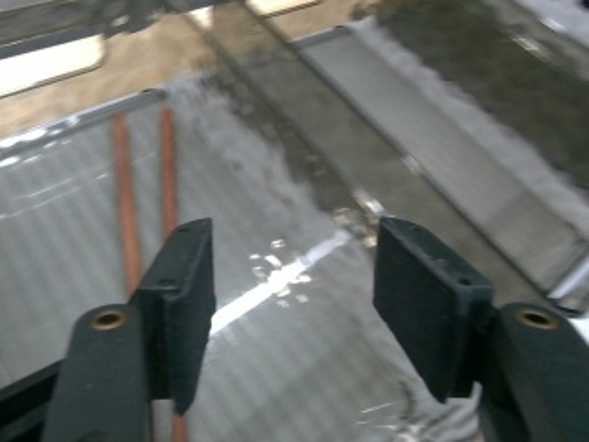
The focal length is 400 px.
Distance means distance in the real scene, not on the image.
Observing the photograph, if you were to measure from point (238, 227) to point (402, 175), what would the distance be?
0.313 feet

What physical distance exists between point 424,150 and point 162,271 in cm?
26.5

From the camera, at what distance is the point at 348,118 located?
200mm

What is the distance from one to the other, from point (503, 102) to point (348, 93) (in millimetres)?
109

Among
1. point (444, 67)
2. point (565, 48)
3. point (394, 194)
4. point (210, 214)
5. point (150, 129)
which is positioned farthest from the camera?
point (444, 67)

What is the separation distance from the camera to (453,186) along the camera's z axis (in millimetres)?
290

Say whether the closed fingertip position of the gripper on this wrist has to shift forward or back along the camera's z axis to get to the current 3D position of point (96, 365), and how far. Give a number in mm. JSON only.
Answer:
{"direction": "back", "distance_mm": 61}

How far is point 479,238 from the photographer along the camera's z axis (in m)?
0.171

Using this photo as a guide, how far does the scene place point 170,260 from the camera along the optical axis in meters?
0.080

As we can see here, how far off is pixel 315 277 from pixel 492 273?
89mm

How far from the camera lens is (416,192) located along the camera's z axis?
0.187m

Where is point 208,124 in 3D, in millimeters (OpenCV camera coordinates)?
(-53, -59, 242)

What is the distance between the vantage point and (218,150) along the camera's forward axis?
0.817 feet

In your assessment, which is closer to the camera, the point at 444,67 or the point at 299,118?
the point at 299,118

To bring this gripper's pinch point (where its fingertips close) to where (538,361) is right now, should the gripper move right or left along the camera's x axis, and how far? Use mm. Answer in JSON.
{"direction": "right", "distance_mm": 34}

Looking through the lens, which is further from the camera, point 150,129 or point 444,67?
point 444,67

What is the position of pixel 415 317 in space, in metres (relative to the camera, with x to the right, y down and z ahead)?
(0.026, 0.021, 0.090)

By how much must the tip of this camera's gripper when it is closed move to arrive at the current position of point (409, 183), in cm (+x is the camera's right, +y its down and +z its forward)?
(5.2, -2.5, 7.4)

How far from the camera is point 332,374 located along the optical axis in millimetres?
200

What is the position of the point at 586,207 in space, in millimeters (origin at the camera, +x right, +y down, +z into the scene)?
(200, -9, 290)

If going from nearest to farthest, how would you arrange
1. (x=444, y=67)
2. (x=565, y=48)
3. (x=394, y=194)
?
(x=394, y=194) → (x=565, y=48) → (x=444, y=67)

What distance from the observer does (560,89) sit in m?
0.263

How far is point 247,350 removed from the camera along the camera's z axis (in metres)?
0.196

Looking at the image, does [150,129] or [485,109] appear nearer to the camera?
[150,129]

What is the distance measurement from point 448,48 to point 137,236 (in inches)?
10.31

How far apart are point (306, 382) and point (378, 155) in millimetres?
115

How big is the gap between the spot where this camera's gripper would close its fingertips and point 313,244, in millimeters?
97
